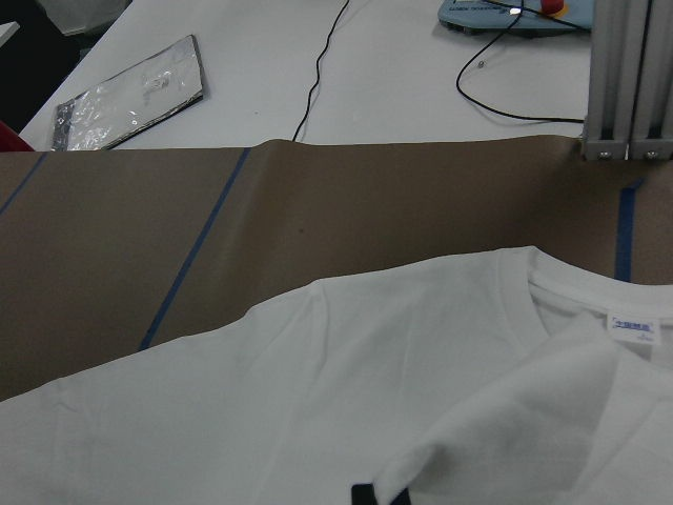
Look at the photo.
**Question:** Which sits further from the lens, the point at 285,383 or the point at 66,362?
**Answer:** The point at 66,362.

**Question:** Could you estimate how far the point at 294,38 is from the camera, in meters? Roughly is fine.
**Answer:** 0.91 m.

**Question:** i need the depth for the point at 166,384
Answer in meters. Roughly is fine.
**Answer:** 0.43 m.

**Question:** Depth to the point at 633,257, please. Answer in meters. Roughly is fine.
**Answer:** 0.35 m.

**Question:** Out of the point at 195,369 and the point at 158,204, which is closer in?
**Answer:** The point at 195,369.

**Question:** distance from the point at 66,362 to the point at 158,204, in meters? Roughly is fine.
**Answer:** 0.20 m.

